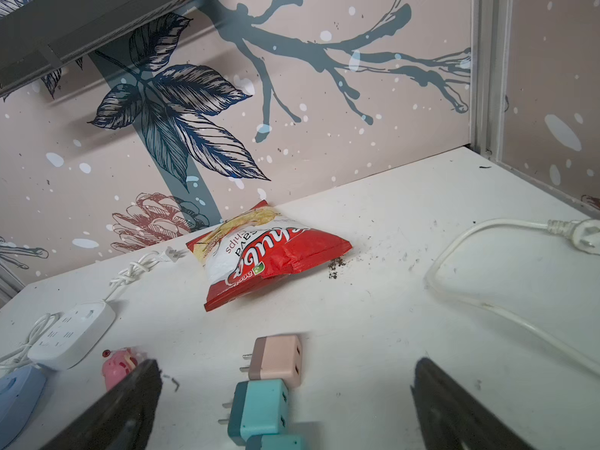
Operator: After turning the printed photo 180 degrees, which side of the blue plug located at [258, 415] is the white socket block located at [73, 335] on, right or left?
Robot: right
Operator: Would packing the white socket block located at [73, 335] away shrink the tally of items right of the gripper in the camera's view?
Robot: no
